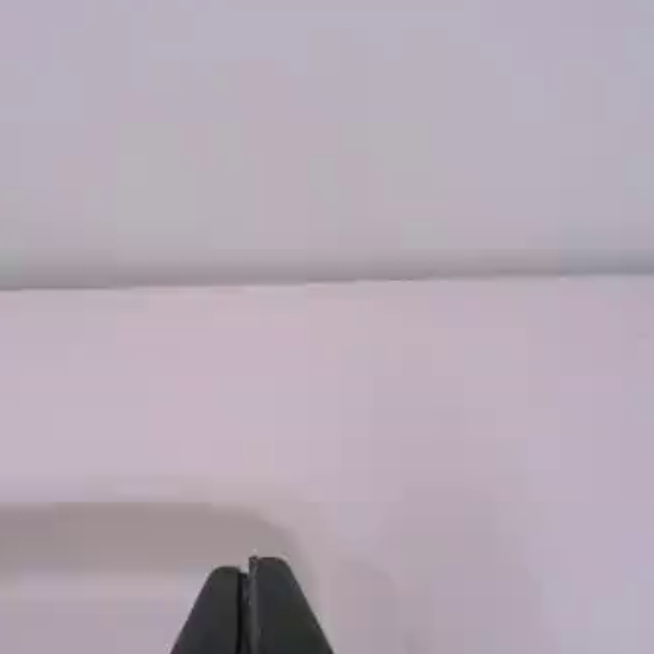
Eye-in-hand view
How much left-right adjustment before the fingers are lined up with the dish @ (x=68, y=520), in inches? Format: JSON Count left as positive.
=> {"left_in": 3.1}
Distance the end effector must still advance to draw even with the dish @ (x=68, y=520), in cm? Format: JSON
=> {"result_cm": 19.5}
